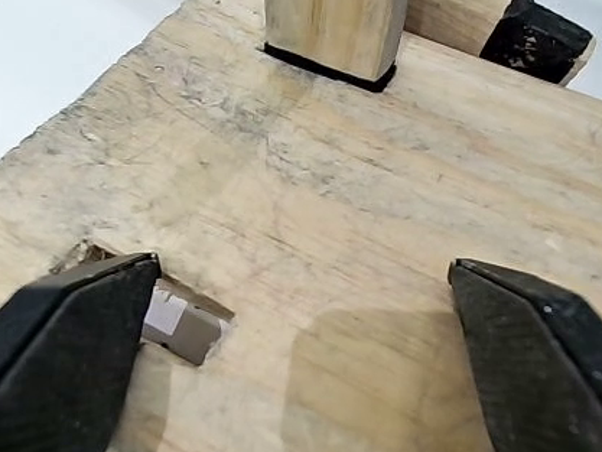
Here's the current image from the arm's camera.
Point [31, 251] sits 0.099 metres from the camera.
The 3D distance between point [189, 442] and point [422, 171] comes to 0.084 metres.
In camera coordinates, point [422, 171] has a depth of 0.116 metres.
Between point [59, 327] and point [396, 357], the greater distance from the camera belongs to point [396, 357].
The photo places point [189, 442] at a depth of 0.080 metres.
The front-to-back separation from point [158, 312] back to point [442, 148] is 0.026 metres.
